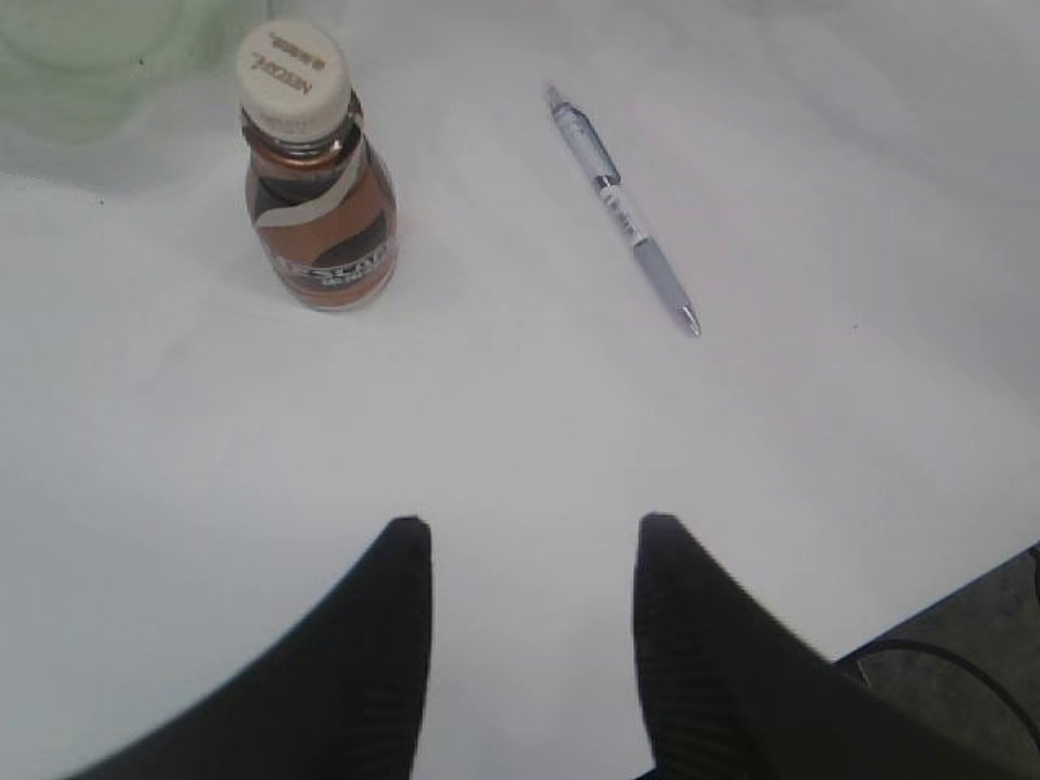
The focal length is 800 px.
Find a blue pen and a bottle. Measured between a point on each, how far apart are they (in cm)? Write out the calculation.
Blue pen: pixel (626, 213), depth ≈ 41.1 cm
Bottle: pixel (317, 181), depth ≈ 27.1 cm
Offset in the image plane ≈ 12.4 cm
Depth offset = 41.1 - 27.1 = 14.0 cm
Straight-line distance = √(offset in the image plane² + depth offset²) = √(12.4² + 14.0²) = 18.7 cm
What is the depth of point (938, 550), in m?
0.40
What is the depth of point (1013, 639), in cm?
114.1
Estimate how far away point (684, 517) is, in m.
0.39
